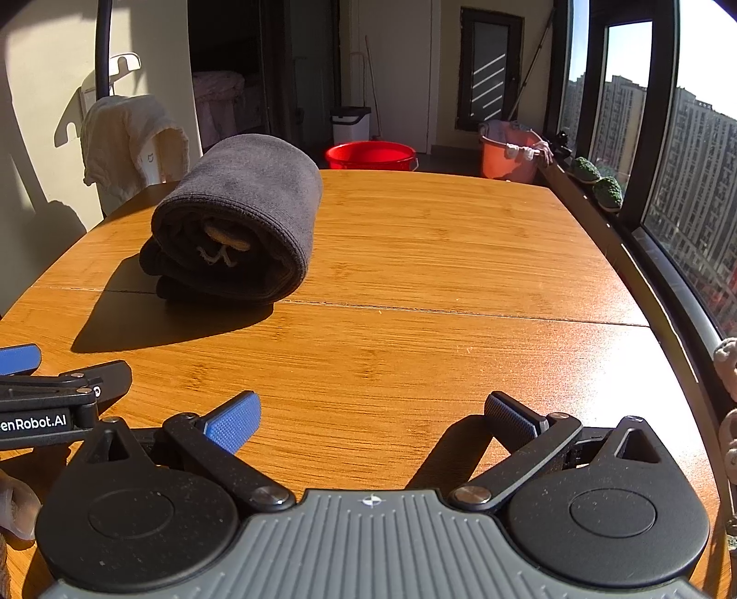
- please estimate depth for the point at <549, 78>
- 172.9 cm.
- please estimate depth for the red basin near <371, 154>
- 131.2 cm.
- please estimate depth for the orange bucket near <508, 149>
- 160.7 cm.
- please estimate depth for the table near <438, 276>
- 23.3 cm.
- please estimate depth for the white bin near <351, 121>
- 175.0 cm.
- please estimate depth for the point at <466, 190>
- 35.7 cm.
